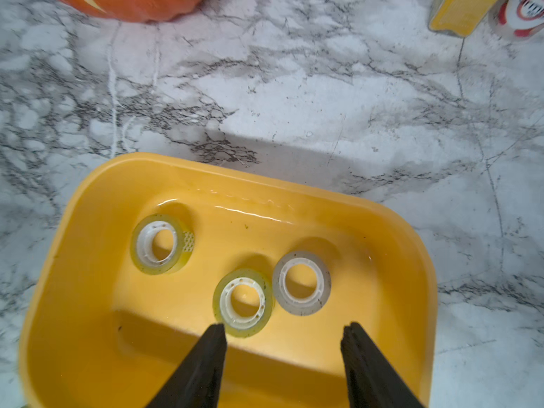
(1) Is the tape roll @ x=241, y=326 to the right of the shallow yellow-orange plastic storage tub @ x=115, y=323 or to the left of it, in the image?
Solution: Right.
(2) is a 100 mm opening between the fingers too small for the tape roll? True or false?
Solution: False.
